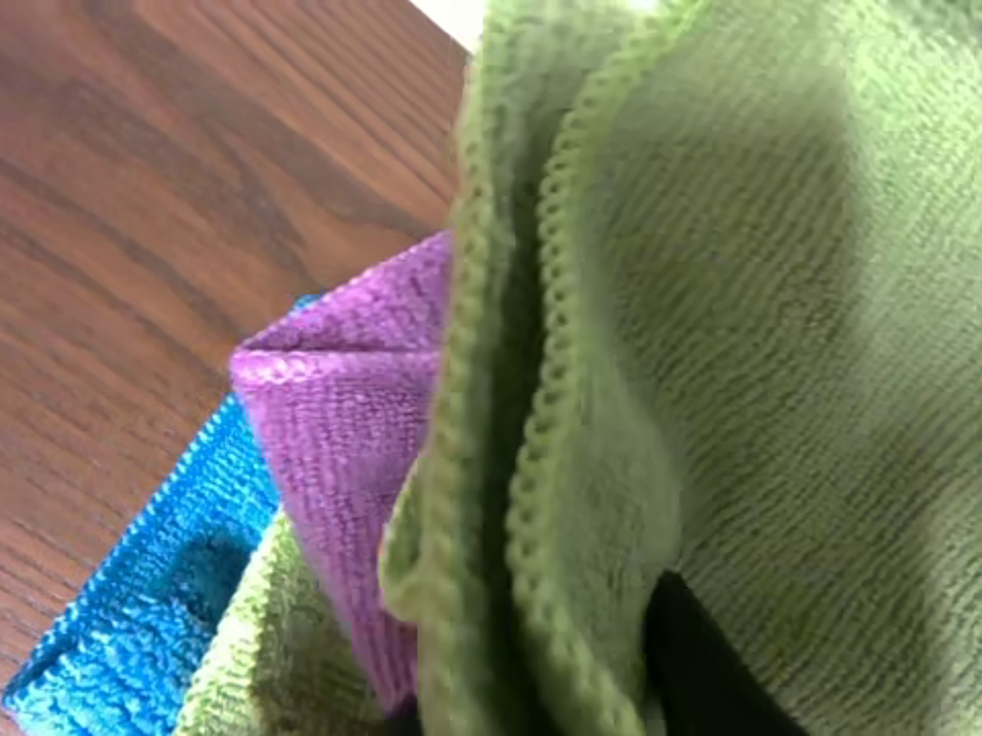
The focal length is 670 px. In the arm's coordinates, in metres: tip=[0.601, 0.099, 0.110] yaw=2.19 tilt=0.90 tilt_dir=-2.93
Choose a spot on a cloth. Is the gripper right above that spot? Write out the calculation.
Cloth: at (101, 681)
Spot straight below the gripper: (405, 602)
Gap right in the picture ≈ -0.062 m
Gap up in the picture ≈ -0.013 m
Picture right, in the arm's axes = (cos(yaw), sin(yaw)) = (cos(2.19), sin(2.19)) = (-0.580, 0.814)
Picture up, in the arm's axes = (-sin(yaw), cos(yaw)) = (-0.814, -0.580)
Move = gap right · picture right + gap up · picture up = -0.062 · (-0.580, 0.814) + (-0.013) · (-0.814, -0.580) = (0.047, -0.043) m
New position = tip + move = (0.601, 0.099) + (0.047, -0.043) = (0.648, 0.056) m
Distance to move = √(0.047² + (-0.043)²) = 0.064 m
Lined up (within 0.02 m)? 0.064 ≥ 0.02, so no
